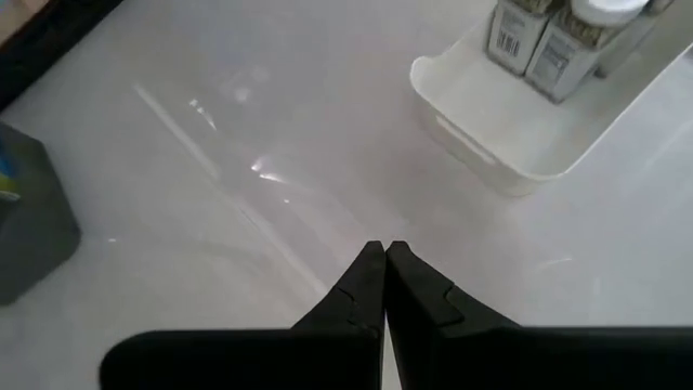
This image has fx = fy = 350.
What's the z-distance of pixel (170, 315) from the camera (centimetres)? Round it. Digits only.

35

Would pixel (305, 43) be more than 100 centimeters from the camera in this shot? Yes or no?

No.

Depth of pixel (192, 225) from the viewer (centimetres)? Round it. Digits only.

38

